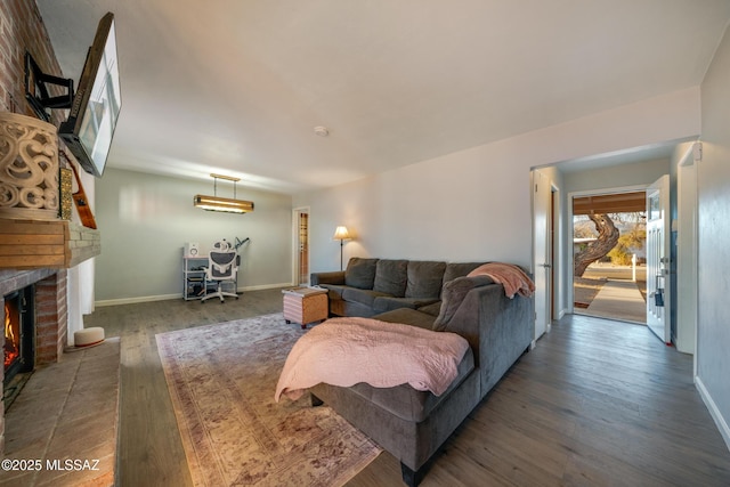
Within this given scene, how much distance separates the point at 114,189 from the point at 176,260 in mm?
1565

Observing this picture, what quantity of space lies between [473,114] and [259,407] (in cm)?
300

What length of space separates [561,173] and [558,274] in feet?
5.27

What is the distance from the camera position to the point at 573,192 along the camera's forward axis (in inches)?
161

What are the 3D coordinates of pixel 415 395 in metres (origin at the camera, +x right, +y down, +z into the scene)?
(0.23, 0.70, 1.18)

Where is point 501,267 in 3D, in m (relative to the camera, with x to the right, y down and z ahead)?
(1.27, 0.22, 2.38)

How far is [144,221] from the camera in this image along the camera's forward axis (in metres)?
4.80

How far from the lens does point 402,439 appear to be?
1222 millimetres

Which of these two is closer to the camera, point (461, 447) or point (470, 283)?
point (461, 447)

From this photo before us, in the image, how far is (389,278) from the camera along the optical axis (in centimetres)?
372

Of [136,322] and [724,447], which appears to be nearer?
[724,447]

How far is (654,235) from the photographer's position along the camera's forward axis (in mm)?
3369

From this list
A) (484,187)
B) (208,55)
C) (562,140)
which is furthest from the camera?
(484,187)

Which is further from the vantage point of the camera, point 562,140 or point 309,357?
point 562,140

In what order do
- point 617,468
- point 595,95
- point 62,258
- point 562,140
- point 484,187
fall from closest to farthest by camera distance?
1. point 62,258
2. point 617,468
3. point 595,95
4. point 562,140
5. point 484,187

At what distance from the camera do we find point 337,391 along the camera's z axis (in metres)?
1.57

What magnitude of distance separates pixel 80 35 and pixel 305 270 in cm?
631

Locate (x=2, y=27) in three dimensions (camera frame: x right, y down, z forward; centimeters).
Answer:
(-144, -86, 101)

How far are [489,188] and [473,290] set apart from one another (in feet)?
5.99

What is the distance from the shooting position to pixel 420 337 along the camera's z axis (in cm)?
152

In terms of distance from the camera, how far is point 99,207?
439 centimetres

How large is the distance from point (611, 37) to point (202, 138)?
147 inches

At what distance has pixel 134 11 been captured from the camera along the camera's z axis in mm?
1397
